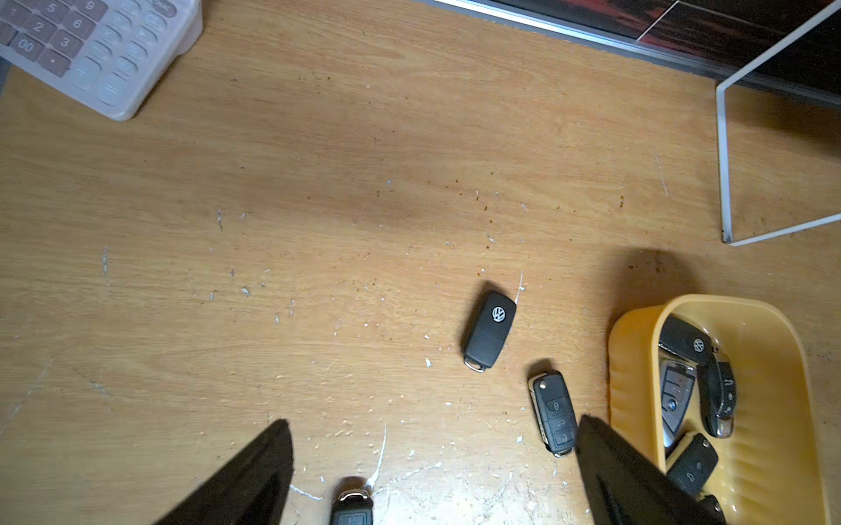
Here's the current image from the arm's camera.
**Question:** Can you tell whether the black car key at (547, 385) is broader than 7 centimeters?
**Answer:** No.

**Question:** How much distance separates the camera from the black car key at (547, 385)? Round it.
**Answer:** Approx. 27 centimeters.

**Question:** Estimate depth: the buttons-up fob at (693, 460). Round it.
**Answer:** Approx. 28 centimeters.

